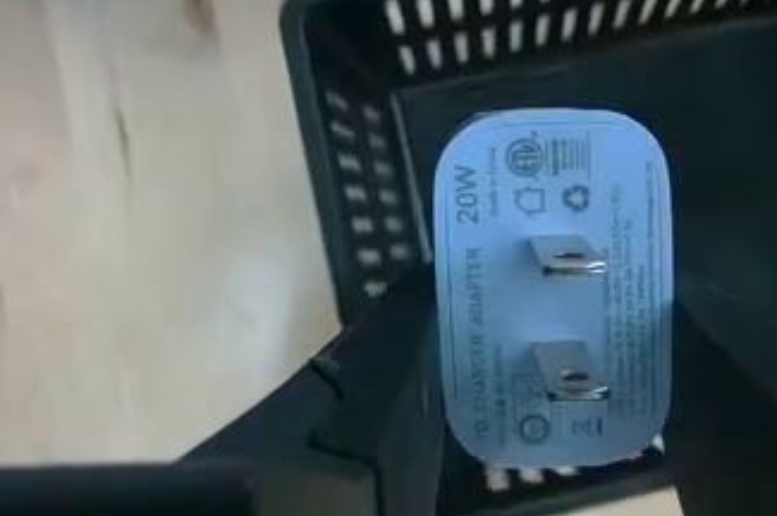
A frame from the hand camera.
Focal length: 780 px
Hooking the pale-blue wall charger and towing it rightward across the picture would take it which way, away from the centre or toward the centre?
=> Away from the centre.
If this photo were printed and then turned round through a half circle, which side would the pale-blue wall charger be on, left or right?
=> Left.
